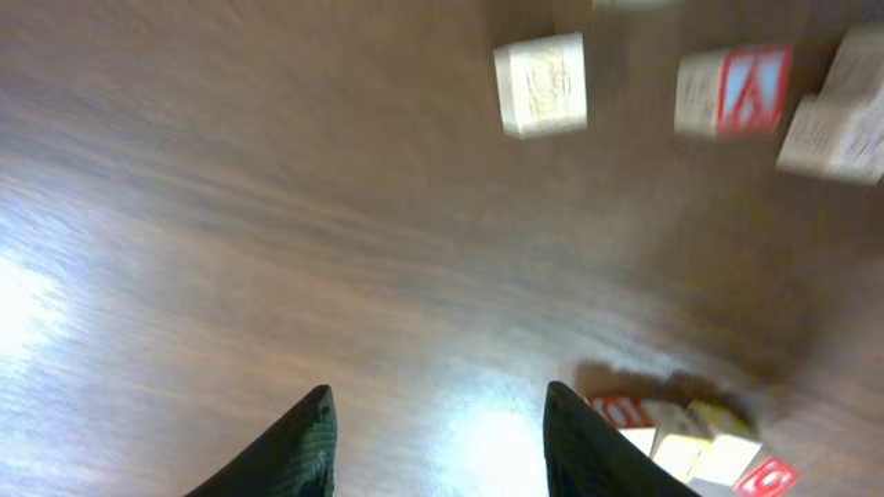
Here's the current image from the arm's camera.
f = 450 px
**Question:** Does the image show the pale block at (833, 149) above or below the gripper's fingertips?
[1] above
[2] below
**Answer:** 1

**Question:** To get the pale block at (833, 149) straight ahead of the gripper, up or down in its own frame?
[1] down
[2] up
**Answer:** 2

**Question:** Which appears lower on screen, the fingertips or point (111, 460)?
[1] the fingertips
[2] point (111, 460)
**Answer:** 2

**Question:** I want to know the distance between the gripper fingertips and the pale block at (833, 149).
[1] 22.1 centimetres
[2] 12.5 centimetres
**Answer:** 1

